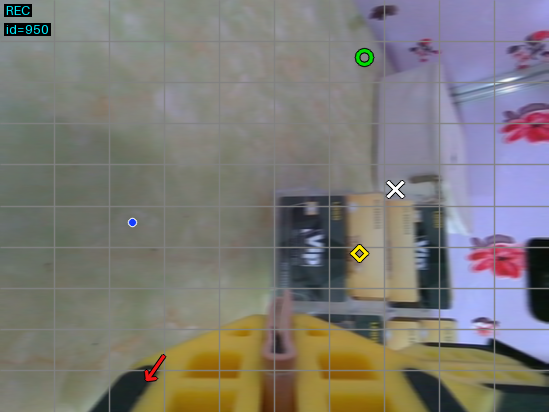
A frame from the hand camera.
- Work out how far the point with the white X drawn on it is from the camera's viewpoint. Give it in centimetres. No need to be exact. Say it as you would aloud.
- forty-eight centimetres
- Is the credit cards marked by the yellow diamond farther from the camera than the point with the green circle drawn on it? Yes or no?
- no
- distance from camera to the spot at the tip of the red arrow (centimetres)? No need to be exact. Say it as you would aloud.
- six centimetres
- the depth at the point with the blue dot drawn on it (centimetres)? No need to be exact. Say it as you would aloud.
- eighteen centimetres
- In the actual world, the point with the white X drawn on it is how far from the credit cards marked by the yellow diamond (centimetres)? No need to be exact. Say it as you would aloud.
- twenty-three centimetres
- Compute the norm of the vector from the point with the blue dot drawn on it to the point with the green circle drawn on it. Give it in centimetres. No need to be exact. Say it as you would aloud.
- forty-six centimetres
